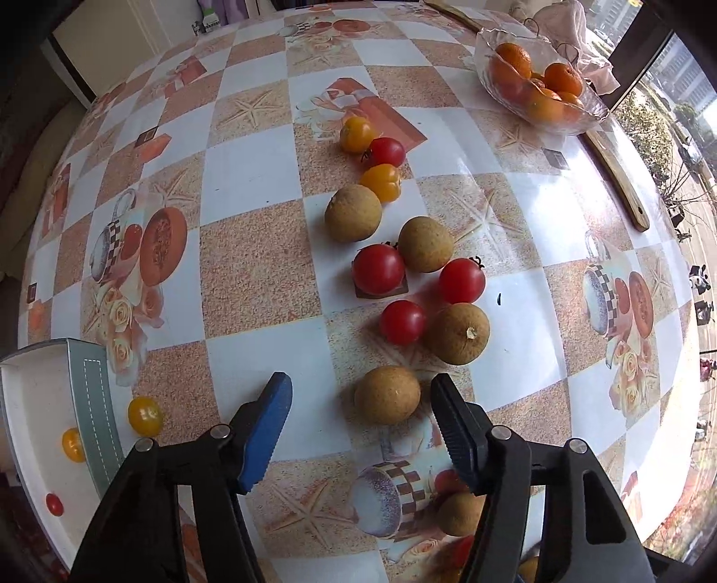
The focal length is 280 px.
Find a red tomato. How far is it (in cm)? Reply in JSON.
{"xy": [402, 324], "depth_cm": 11.3}
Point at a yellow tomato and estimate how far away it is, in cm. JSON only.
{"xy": [382, 179], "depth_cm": 12.4}
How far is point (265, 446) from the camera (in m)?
0.081
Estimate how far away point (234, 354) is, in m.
0.125
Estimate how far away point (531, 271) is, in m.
0.135
